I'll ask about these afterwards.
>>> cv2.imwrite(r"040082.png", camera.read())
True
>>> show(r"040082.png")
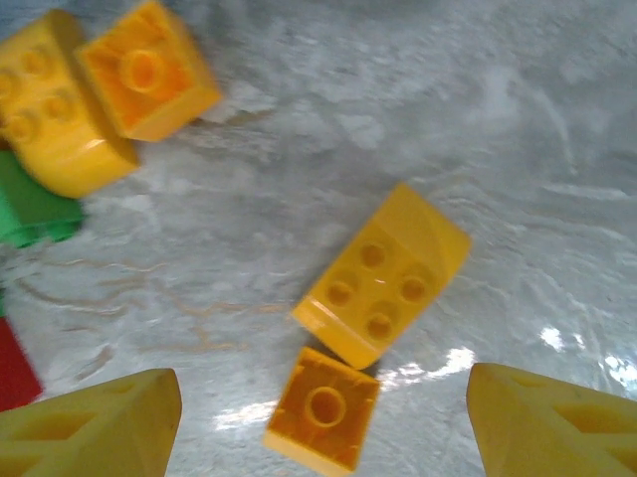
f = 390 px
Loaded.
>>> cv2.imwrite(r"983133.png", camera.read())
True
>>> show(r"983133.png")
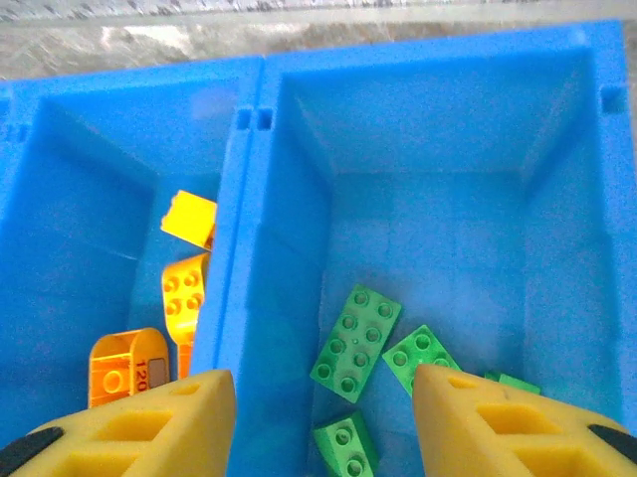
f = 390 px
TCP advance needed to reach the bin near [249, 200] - 4 inches
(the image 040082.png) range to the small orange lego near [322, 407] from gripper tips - 2 inches
